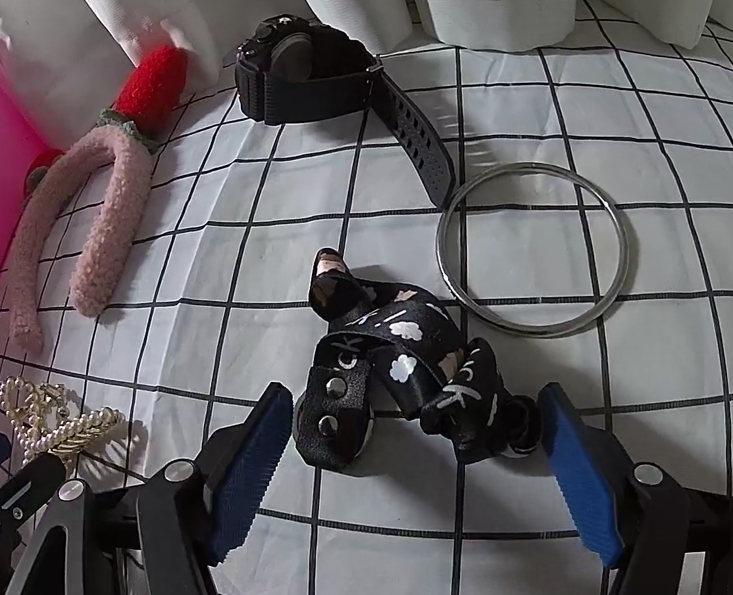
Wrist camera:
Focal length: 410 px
* **range to the spot at 393,369:** 0.109 m
* **range to the spot at 443,519:** 0.109 m
* **range to the spot at 307,519:** 0.120 m
* **range to the spot at 583,77:** 0.165 m
* **range to the spot at 689,211:** 0.122 m
